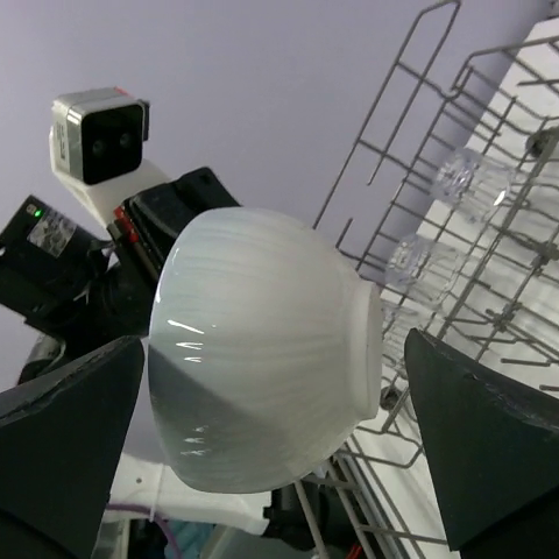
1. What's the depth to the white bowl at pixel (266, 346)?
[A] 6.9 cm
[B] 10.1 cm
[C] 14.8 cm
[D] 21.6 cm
C
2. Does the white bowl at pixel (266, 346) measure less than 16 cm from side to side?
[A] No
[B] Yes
B
